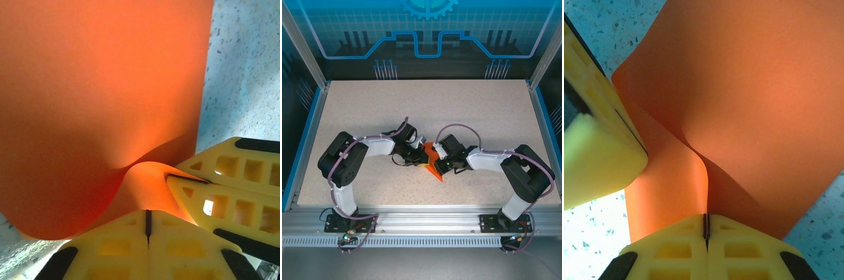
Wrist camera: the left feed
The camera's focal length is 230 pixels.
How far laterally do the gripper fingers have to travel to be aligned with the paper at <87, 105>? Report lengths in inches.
Roughly 0.8 inches to the left for the paper at <87, 105>.
